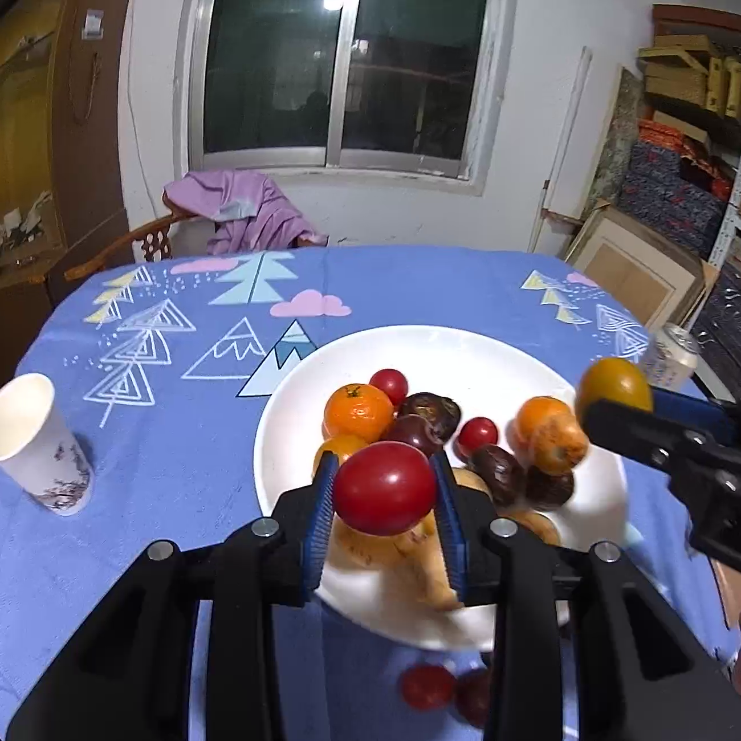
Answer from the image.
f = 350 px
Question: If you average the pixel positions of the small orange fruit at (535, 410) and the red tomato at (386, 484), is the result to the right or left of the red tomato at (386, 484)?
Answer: Right

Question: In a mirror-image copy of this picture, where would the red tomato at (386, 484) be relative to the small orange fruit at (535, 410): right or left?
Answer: Right

